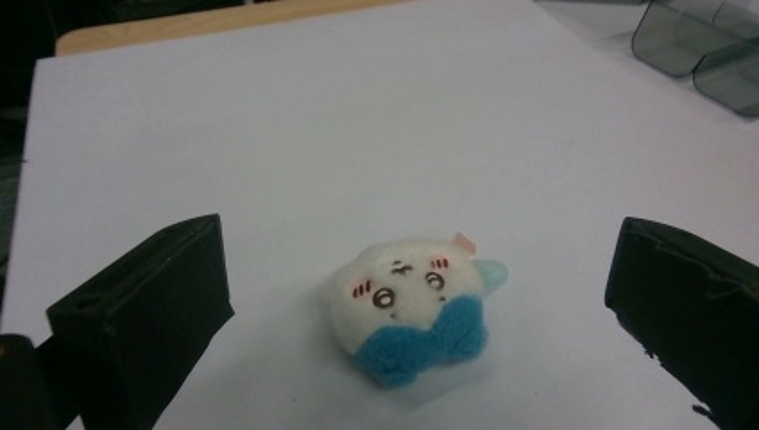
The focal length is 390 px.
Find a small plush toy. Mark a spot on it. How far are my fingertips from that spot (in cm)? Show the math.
Where the fingertips would meet: at (412, 241), depth ≈ 11.4 cm
Small plush toy: at (409, 291), depth ≈ 14.7 cm
Forward = object depth − fingertip depth = 14.7 − 11.4 = 3.3 cm
Right of the fingertips ≈ 0.1 cm
Down from the fingertips ≈ 2.1 cm
Straight-line distance = √(forward² + right² + down²) = √(3.3² + 0.1² + 2.1²) = 3.9 cm
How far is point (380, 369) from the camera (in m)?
0.141
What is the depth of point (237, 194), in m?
0.222
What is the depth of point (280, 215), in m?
0.212
